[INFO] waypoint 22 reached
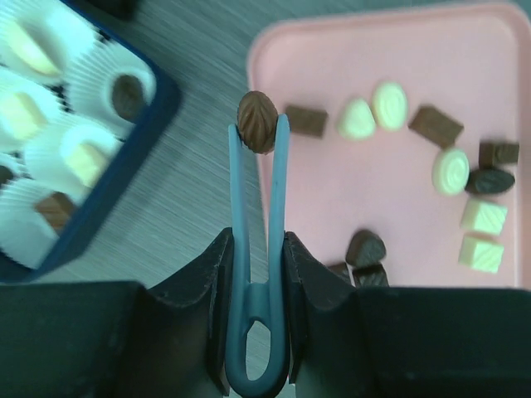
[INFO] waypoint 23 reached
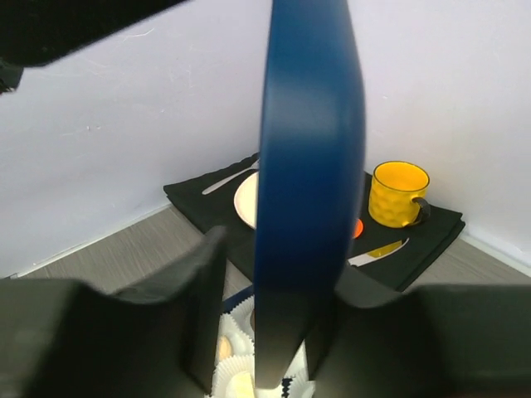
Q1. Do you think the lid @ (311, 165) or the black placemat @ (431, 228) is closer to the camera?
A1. lid

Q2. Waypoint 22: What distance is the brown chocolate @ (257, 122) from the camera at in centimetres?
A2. 17.5

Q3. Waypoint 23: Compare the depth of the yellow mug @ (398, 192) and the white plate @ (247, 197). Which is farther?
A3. white plate

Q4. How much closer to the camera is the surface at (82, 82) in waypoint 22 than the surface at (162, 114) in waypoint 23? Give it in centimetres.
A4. 37.1

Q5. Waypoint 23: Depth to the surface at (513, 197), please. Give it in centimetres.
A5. 48.0

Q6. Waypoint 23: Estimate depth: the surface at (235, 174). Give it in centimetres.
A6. 69.6

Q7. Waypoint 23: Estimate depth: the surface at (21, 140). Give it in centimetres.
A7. 48.6

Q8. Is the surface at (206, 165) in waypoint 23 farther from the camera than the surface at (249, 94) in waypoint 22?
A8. yes

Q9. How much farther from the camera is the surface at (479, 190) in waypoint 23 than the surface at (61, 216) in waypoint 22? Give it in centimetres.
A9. 25.9

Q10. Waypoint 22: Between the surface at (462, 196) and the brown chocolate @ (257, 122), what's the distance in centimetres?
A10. 19.6

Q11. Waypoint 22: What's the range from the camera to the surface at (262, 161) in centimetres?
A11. 25.8

